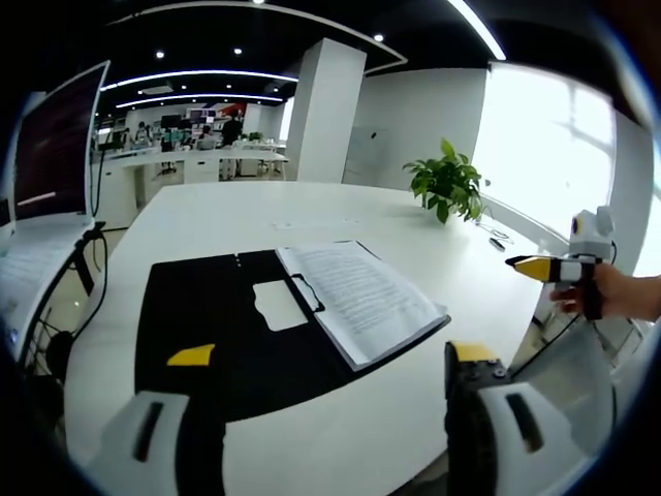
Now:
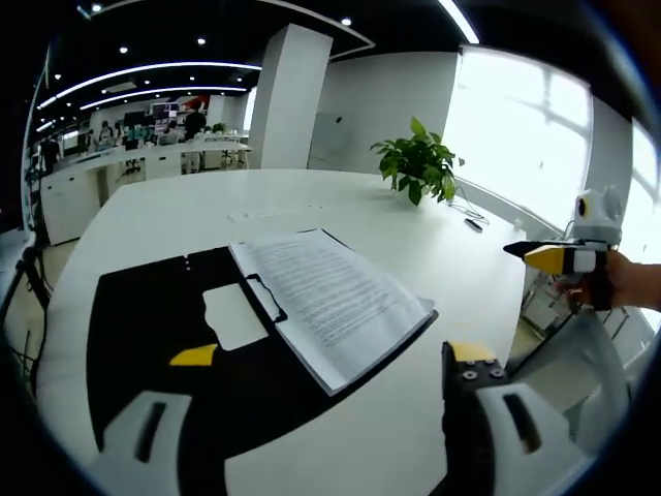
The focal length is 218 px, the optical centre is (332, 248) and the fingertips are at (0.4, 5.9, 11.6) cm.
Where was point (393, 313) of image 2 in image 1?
[412, 313]
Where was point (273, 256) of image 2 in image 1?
[314, 261]
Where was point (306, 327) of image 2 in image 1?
[340, 317]
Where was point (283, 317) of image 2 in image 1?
[321, 308]
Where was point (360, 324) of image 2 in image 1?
[384, 319]
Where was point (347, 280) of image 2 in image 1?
[375, 284]
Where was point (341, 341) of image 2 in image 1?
[367, 330]
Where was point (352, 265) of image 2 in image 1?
[380, 273]
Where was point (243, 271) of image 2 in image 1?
[288, 270]
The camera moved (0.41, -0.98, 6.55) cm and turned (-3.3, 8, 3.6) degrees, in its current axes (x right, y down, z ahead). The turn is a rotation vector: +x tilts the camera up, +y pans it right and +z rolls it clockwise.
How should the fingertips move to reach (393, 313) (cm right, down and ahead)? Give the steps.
Same point in image 1: (412, 313)
Lens distortion: too large to triangulate
Estimated depth ~ 28.6 cm
Right of the camera ~ 8.5 cm
Down from the camera ~ 9.1 cm
From the fingertips = (right, down, depth) - fingertips = (8.5, 9.1, 28.6) - (0.4, 5.9, 11.6) = (8.1, 3.2, 17.0) cm
Between the fingers? no
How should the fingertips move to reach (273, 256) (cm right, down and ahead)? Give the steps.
Same point in image 1: (314, 261)
Lens distortion: too large to triangulate
Estimated depth ~ 35.3 cm
Right of the camera ~ -9.9 cm
Down from the camera ~ 1.4 cm
From the fingertips = (right, down, depth) - fingertips = (-9.9, 1.4, 35.3) - (0.4, 5.9, 11.6) = (-10.3, -4.5, 23.7) cm
Between the fingers? no
